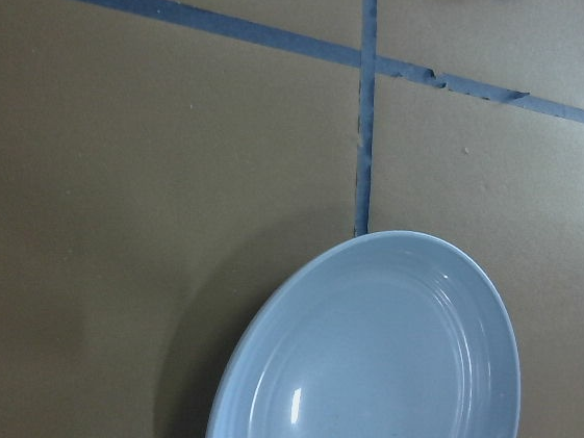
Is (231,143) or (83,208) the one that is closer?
(83,208)

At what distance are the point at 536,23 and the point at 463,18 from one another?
7.3cm

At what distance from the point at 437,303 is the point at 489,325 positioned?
0.04 m

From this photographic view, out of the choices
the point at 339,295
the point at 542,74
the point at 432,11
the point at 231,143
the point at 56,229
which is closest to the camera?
the point at 56,229

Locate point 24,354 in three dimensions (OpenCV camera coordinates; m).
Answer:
(-0.104, 0.053, 0.191)

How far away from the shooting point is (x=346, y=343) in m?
0.26

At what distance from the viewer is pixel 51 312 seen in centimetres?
19.6

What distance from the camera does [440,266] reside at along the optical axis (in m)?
0.27

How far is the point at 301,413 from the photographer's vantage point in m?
0.24

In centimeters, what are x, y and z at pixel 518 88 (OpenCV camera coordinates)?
(15.5, -8.9, 32.5)

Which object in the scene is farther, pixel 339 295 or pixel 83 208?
pixel 339 295

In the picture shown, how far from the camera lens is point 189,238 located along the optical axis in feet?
0.72

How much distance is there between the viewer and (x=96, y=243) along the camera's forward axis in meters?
0.20

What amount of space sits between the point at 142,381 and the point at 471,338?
19.3cm

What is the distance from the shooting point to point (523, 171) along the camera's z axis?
12.98 inches

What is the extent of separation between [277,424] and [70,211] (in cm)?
13.8

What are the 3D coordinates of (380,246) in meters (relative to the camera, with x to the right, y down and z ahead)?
(0.045, 0.014, 0.246)

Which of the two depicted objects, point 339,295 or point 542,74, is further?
point 542,74

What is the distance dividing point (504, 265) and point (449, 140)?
9.7 centimetres

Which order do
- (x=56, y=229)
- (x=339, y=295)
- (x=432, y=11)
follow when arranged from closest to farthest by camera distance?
1. (x=56, y=229)
2. (x=339, y=295)
3. (x=432, y=11)

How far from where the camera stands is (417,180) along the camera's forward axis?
28.4 centimetres

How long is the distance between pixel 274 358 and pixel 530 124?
0.790 ft

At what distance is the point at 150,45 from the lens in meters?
0.21
